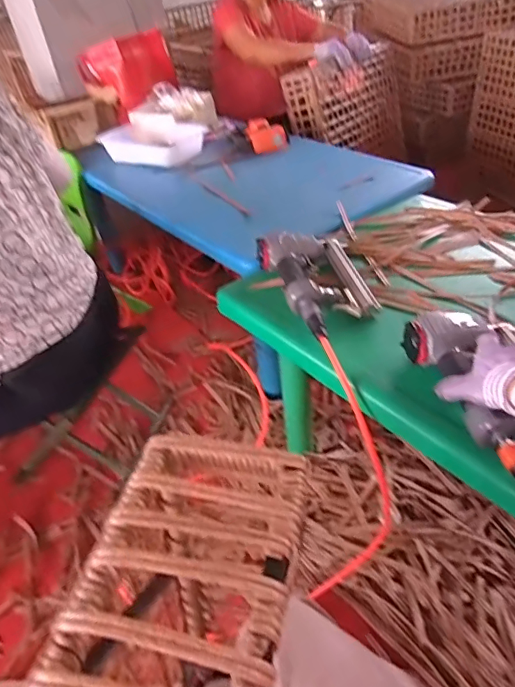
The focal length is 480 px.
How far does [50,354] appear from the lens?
92.7cm

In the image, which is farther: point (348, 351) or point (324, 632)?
point (348, 351)

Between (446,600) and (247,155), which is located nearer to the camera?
(446,600)

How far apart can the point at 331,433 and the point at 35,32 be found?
5.384 feet

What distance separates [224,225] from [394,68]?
4.962 feet

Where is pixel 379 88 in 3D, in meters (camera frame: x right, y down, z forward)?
(0.510, -1.065, 1.930)

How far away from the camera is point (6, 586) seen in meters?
0.993

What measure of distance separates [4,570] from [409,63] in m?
2.327

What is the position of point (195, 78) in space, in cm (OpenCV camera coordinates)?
(-28.3, -122.8, 220.3)

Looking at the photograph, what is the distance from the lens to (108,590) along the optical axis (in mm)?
329

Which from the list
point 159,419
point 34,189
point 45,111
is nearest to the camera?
point 34,189

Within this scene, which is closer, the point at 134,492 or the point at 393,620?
the point at 134,492

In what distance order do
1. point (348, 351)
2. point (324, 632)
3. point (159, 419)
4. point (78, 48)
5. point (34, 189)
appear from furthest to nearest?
point (78, 48)
point (159, 419)
point (34, 189)
point (348, 351)
point (324, 632)

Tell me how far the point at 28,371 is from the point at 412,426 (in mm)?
677

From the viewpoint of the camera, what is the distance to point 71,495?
1.129m

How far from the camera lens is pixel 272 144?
1386mm

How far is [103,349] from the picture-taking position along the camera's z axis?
105.4 centimetres

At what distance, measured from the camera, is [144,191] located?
49.72 inches

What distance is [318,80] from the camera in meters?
1.678

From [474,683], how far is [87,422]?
0.997 metres

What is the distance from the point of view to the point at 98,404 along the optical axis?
1.358m

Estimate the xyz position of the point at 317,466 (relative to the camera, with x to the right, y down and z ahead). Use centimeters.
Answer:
(13.5, 26.9, 107.5)

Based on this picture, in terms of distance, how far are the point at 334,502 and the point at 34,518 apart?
0.644 metres
